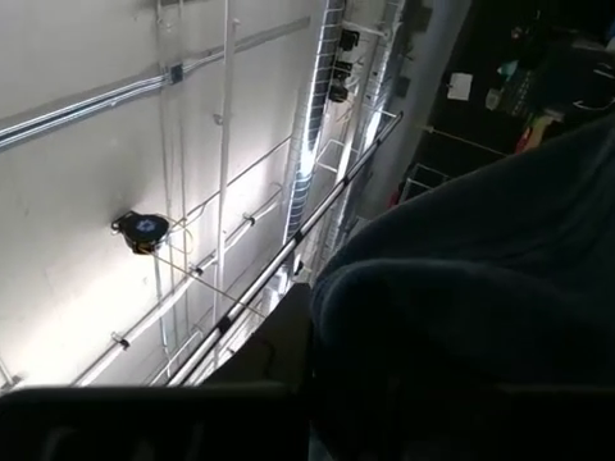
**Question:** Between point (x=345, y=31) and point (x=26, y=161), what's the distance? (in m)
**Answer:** Point (x=26, y=161) lies at a distance from point (x=345, y=31) of about 3.54m.

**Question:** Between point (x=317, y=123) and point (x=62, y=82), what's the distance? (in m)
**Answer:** Point (x=62, y=82) lies at a distance from point (x=317, y=123) of about 2.99m.

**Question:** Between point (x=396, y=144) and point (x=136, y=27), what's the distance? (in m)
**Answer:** Point (x=136, y=27) lies at a distance from point (x=396, y=144) of about 3.60m.

